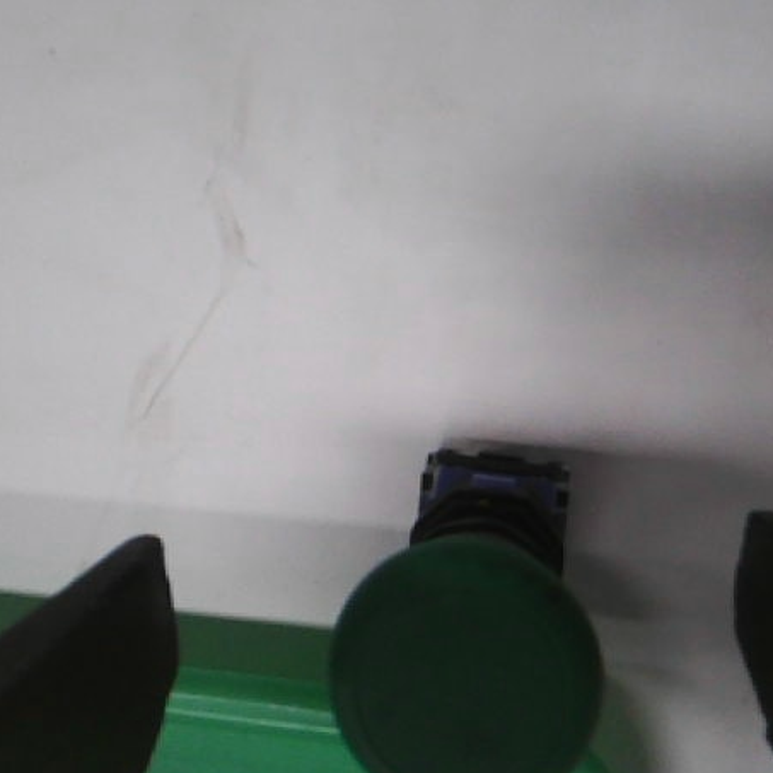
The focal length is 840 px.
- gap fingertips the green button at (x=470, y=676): 1.4 centimetres
